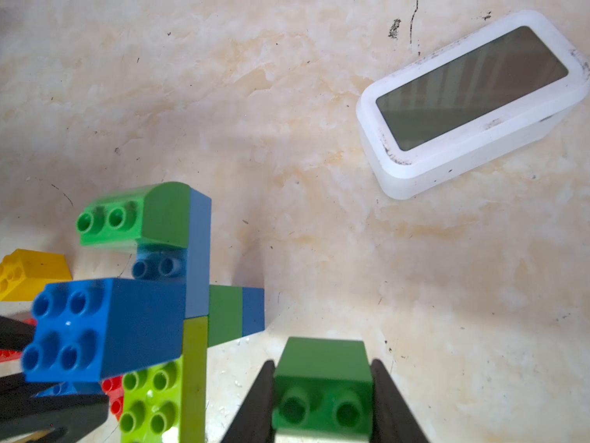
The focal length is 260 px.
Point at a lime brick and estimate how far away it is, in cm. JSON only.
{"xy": [162, 421], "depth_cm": 11.7}
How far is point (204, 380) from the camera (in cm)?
13.0
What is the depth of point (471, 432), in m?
0.17
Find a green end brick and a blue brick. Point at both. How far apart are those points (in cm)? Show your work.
Green end brick: pixel (323, 374), depth ≈ 8.4 cm
Blue brick: pixel (107, 332), depth ≈ 8.9 cm
Offset in the image plane ≈ 7.4 cm
Depth offset = 8.9 − 8.4 = 0.5 cm
Total distance = √(offset in the image plane² + depth offset²) = √(7.4² + 0.5²) = 7.4 cm
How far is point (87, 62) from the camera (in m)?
0.34
